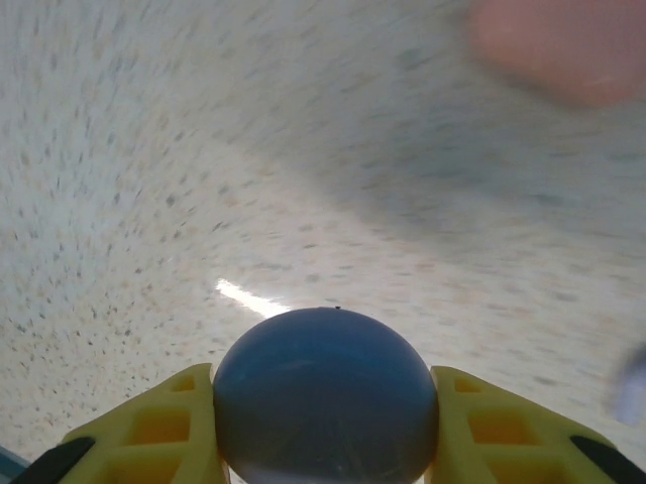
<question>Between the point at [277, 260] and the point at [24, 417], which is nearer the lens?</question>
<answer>the point at [277, 260]</answer>
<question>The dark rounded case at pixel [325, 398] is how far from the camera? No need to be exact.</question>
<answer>around 7 cm</answer>
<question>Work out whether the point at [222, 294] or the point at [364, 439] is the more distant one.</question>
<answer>the point at [222, 294]</answer>
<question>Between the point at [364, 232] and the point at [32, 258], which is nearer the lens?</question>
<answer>the point at [364, 232]</answer>
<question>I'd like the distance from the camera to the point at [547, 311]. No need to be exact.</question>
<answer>around 15 cm</answer>
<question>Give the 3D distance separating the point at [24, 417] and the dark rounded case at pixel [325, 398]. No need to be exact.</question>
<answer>around 25 cm</answer>
